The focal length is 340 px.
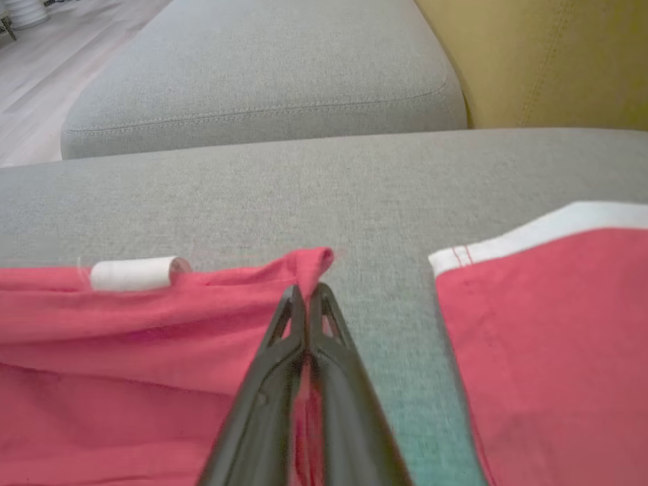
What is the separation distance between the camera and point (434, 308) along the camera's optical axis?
0.16 m

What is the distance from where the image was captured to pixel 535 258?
0.14m

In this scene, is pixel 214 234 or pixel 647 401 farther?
pixel 214 234

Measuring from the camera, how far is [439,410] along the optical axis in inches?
5.04

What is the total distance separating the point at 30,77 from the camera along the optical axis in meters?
1.66

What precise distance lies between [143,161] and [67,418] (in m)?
0.22

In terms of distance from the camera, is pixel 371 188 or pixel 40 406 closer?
pixel 40 406

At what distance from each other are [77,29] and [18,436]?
293.7 cm

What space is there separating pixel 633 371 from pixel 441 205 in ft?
0.41

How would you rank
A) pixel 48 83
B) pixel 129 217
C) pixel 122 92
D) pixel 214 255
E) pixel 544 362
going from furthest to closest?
pixel 48 83
pixel 122 92
pixel 129 217
pixel 214 255
pixel 544 362

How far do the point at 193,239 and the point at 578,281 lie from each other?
0.18 meters

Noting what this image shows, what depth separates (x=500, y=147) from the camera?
267mm

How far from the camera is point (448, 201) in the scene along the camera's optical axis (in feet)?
0.70

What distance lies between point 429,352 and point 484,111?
0.38 m

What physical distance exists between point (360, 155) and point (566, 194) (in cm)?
13.5

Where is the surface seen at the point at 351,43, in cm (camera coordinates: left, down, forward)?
(-3.5, -26.3, 47.2)

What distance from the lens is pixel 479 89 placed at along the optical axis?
1.423ft

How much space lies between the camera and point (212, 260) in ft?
0.60

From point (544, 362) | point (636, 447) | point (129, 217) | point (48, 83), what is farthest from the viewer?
point (48, 83)

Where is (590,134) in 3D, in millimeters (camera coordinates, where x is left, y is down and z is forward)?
(-216, -88, 291)

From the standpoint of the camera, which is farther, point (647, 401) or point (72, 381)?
point (72, 381)

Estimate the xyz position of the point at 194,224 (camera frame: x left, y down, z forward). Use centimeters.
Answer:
(8.0, -1.1, 20.9)

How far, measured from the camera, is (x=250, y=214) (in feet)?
0.70
